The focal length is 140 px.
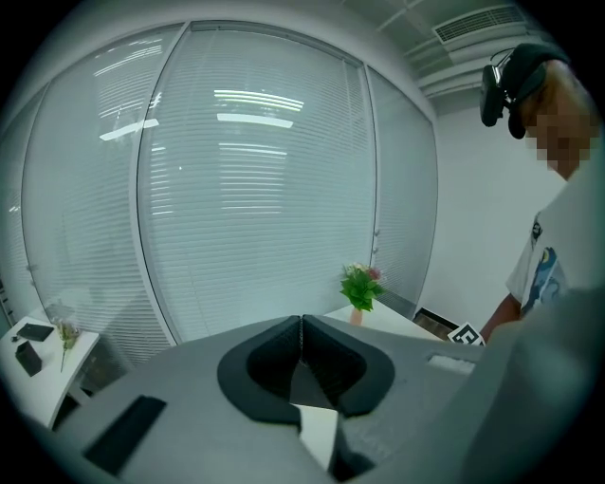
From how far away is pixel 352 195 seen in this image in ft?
2.23

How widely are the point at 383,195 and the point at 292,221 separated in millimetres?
596

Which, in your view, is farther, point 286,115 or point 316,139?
point 316,139

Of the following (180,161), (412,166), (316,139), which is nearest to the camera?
(180,161)

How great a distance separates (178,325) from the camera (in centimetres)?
46.5

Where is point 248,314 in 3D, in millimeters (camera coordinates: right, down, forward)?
(-243, 331, 589)

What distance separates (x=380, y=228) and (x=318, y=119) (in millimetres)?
685

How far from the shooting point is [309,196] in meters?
0.59

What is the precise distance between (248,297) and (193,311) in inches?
9.92

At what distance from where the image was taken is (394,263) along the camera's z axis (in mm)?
950

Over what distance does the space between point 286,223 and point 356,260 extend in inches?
17.78

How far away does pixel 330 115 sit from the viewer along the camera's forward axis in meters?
0.55

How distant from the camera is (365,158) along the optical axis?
670 mm

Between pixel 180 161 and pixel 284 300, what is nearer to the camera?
pixel 180 161

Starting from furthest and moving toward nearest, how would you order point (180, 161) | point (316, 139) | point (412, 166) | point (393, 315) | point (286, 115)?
point (412, 166) → point (393, 315) → point (316, 139) → point (286, 115) → point (180, 161)

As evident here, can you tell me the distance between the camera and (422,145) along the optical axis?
0.91 metres

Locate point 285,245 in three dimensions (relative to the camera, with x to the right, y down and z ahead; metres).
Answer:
(-0.069, 0.014, 0.594)

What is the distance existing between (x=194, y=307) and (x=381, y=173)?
1.17m

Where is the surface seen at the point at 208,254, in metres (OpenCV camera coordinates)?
(-0.353, 0.048, 0.479)

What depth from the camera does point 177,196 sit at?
396 millimetres

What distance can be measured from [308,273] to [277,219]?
0.958ft

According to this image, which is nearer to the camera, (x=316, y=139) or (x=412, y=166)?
(x=316, y=139)

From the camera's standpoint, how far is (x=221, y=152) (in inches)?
16.65
